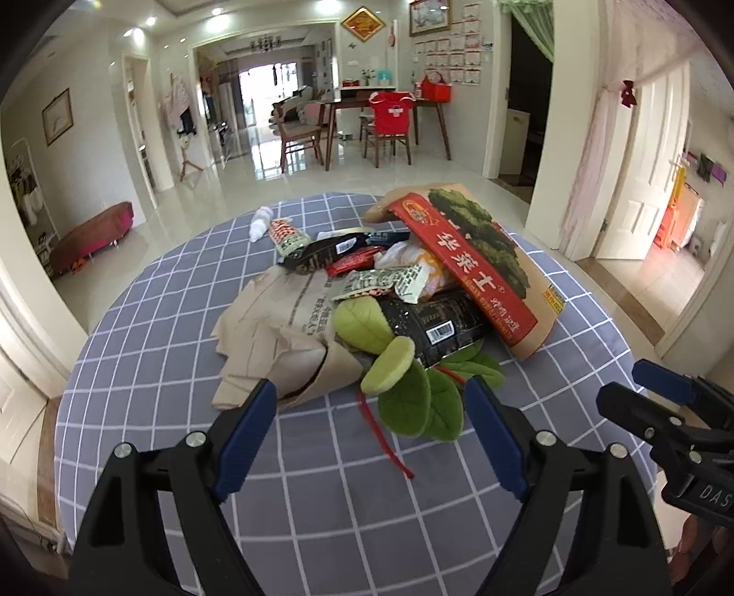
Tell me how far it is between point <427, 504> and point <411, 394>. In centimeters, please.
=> About 6.0cm
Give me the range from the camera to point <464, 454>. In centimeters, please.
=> About 13.0cm
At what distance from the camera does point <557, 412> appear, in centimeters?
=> About 14.2cm
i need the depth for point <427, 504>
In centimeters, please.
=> About 11.3cm
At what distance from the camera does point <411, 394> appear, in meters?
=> About 0.132m
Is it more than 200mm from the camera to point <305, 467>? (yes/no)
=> No
